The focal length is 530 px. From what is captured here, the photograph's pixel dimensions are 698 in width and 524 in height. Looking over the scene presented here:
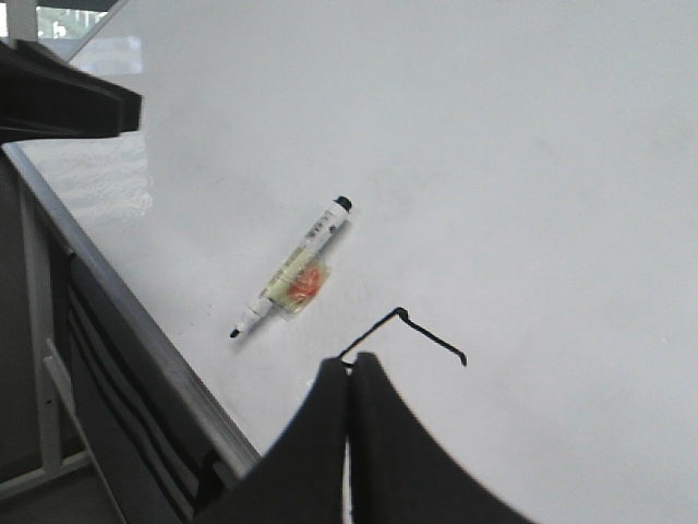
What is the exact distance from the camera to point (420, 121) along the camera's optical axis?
16.90 inches

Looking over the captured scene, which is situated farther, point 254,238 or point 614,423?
point 254,238

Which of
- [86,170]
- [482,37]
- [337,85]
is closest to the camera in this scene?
[482,37]

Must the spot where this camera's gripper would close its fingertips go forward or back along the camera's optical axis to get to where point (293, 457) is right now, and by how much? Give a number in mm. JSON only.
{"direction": "back", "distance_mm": 42}

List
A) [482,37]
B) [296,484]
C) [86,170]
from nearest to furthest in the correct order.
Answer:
[296,484]
[482,37]
[86,170]

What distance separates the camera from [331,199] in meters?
0.435

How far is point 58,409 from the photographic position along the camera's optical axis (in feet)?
3.727

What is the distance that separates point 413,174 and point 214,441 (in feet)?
0.785

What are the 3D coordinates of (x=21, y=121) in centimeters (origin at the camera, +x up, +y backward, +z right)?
(6.3, -26.6, -16.4)

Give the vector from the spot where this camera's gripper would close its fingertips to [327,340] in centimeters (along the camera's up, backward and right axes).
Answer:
(-3.1, -25.6, -1.9)

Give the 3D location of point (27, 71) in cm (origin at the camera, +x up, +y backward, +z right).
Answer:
(8.6, -25.9, -15.7)

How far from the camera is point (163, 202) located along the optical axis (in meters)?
0.532

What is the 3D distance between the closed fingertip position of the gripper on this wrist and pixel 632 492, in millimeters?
211

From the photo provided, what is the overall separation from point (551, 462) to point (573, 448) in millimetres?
13

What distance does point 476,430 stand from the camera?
0.992ft

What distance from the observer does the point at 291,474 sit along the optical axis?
71 millimetres

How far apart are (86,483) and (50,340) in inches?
17.34

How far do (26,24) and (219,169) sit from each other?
580mm

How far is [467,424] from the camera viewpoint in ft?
1.004

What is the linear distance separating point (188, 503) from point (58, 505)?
2.909 feet

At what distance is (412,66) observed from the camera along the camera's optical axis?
18.21 inches

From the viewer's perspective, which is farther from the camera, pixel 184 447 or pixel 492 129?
pixel 184 447

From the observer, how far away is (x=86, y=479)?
1.251 m

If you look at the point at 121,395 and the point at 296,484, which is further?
the point at 121,395

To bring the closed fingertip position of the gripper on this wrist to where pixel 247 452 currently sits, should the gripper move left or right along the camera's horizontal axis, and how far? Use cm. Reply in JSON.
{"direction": "left", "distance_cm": 7.1}

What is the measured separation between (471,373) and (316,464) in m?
0.260

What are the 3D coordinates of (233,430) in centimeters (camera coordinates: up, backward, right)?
(-12.4, -36.9, -8.2)
